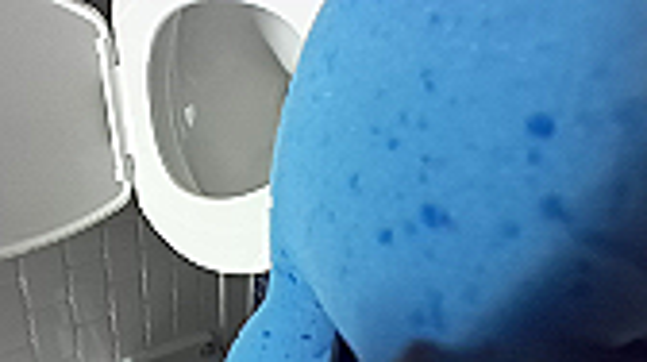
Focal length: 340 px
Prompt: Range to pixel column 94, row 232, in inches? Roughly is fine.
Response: That's 31 in.

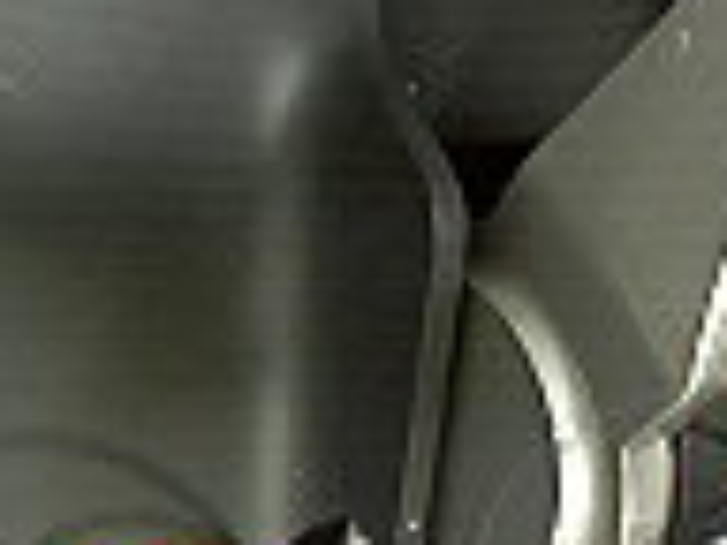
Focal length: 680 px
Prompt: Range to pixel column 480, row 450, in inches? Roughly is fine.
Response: That's 7 in.

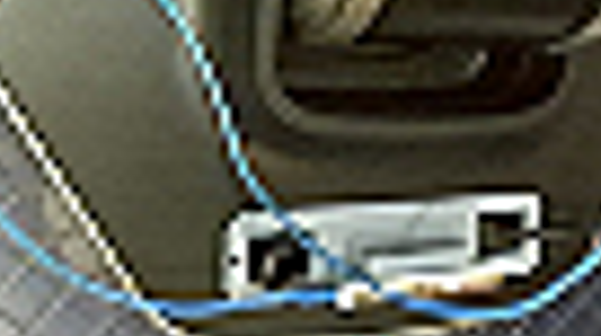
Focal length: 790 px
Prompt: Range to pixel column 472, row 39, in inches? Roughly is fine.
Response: That's 16 in.

